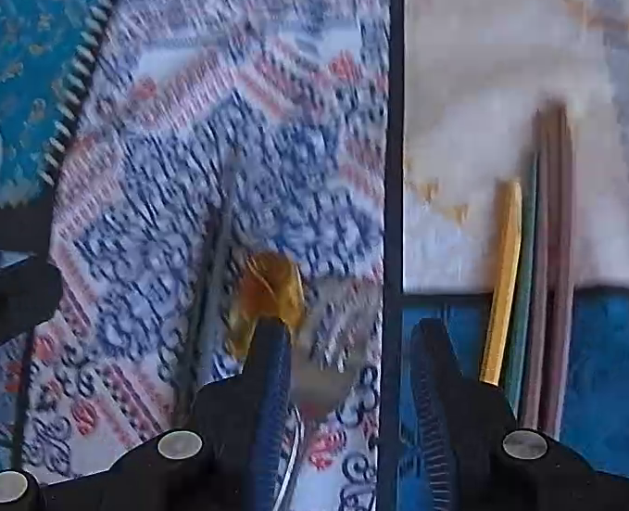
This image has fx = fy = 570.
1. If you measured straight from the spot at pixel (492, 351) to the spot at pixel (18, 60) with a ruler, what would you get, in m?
Approximately 0.324 meters.
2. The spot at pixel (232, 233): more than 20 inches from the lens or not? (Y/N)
N
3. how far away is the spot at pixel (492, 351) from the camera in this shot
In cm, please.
Its depth is about 19.8 centimeters.
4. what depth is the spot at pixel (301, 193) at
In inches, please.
Roughly 9.4 inches from the viewpoint.
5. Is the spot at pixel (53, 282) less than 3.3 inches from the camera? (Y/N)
N
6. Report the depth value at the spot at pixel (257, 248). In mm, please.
Close to 235 millimeters.
